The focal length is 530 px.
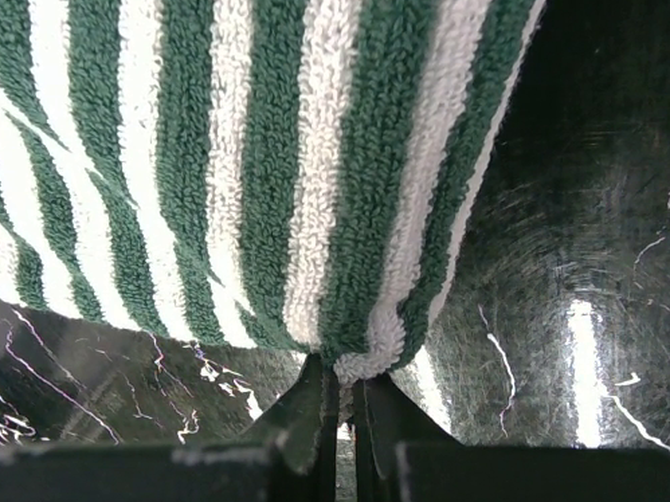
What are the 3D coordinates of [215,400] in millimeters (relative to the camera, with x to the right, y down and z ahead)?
(-45, 57, 199)

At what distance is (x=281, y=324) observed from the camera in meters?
0.117

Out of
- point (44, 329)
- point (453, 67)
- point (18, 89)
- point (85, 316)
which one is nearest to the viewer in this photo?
point (453, 67)

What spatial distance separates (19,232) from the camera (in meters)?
0.145

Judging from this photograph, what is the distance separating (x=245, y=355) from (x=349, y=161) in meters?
0.102

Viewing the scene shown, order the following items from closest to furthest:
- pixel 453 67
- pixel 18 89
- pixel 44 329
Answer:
1. pixel 453 67
2. pixel 18 89
3. pixel 44 329

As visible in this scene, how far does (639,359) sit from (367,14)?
4.16 inches

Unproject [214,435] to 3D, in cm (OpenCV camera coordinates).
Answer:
(-5.0, 7.7, 21.6)

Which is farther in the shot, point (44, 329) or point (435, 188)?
point (44, 329)

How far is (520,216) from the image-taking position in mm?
115

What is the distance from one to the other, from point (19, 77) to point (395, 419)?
0.096m

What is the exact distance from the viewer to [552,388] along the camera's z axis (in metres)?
0.142

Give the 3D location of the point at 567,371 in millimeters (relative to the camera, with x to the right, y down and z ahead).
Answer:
(62, 32, 136)

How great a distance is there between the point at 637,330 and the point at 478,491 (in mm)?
111

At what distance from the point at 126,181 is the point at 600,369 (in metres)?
0.123

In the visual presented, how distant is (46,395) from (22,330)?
4.6 centimetres

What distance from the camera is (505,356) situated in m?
0.140

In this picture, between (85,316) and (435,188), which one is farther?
(85,316)

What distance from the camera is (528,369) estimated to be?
0.140 meters

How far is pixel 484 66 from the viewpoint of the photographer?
84 mm

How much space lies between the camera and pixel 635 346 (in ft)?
0.410

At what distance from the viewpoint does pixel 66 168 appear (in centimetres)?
13.0

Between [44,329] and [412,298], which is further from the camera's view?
[44,329]
